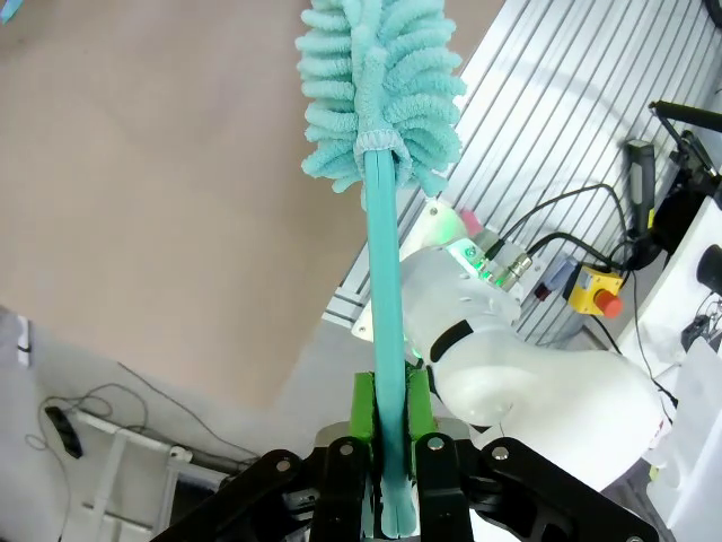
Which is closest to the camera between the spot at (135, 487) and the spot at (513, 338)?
the spot at (513, 338)
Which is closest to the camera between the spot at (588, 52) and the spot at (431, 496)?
the spot at (431, 496)
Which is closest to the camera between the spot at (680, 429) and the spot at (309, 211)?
the spot at (309, 211)
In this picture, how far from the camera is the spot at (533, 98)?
around 20.0 in
